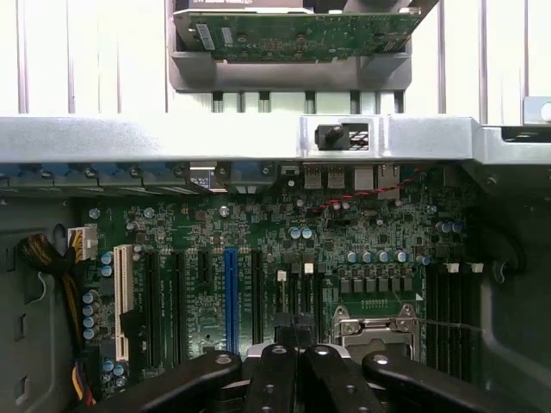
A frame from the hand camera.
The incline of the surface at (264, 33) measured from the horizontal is 89 deg.
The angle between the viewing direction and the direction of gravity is 5 deg.
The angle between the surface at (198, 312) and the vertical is 89 deg.
